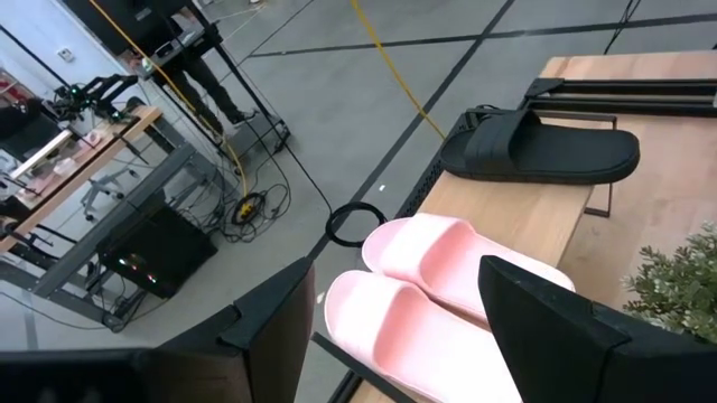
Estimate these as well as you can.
Depth to point (332, 73), please. Use feet.

about 11.1 ft

Checking: how far is point (316, 163) from my camera right now, in feet?

about 8.4 ft

What is the distance between the camera and point (227, 149), in feet?

about 9.5 ft

What distance is point (692, 65) from the camera at, in feet?

about 2.2 ft

What's farther from the viewpoint: point (177, 211) or point (338, 136)?

point (338, 136)

Estimate the true distance between point (332, 73) and point (316, 163). Use feet.

about 4.1 ft

How far apart are point (202, 266) and point (692, 65) in real space, point to point, in feet?

about 8.2 ft

how far point (177, 211) from point (338, 136)
Use feet.

about 3.9 ft

